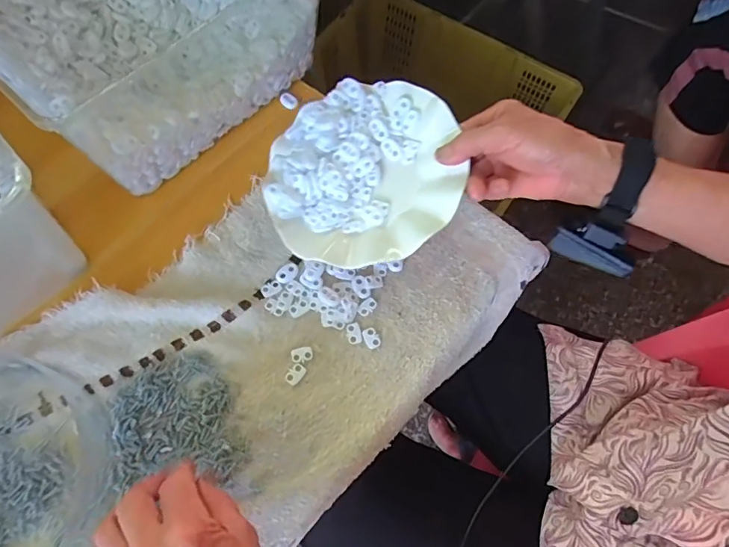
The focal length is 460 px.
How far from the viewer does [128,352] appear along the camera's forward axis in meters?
0.41

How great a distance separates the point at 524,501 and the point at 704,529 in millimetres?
249

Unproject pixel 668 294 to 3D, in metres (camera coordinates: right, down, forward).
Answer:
(0.630, 0.044, 0.964)

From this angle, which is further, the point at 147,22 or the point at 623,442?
the point at 147,22

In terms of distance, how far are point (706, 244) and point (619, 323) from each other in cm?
60.5

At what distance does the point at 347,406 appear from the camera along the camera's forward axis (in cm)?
39.4

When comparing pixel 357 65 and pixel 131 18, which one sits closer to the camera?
pixel 131 18

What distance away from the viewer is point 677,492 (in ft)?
1.08

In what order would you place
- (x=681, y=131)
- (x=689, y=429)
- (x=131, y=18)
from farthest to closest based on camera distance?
(x=681, y=131) > (x=131, y=18) > (x=689, y=429)

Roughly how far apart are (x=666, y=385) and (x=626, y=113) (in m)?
0.84

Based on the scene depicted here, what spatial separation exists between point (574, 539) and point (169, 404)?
1.125 ft

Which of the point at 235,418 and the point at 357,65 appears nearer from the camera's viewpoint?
the point at 235,418

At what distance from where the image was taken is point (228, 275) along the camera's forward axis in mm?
436

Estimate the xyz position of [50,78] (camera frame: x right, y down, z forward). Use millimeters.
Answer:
(-304, -189, 450)

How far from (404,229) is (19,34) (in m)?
0.42

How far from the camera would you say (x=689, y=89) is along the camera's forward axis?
701mm

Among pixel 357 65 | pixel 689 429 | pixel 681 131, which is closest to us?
pixel 689 429

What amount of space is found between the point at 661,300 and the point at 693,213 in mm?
679

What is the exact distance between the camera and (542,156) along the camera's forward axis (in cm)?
36.6

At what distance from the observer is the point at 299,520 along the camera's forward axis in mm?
361

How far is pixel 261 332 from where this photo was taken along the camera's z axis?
16.36 inches

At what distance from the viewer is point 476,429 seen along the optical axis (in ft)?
1.68

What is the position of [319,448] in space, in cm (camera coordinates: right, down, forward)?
(-3.7, 14.3, 37.9)
